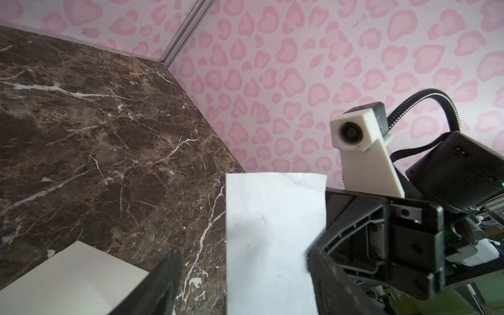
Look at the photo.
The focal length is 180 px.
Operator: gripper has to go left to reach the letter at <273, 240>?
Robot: No.
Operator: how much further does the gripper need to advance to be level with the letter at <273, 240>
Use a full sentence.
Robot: The fingertips would draw even with the letter at <273, 240> after a forward move of 1.7 cm.
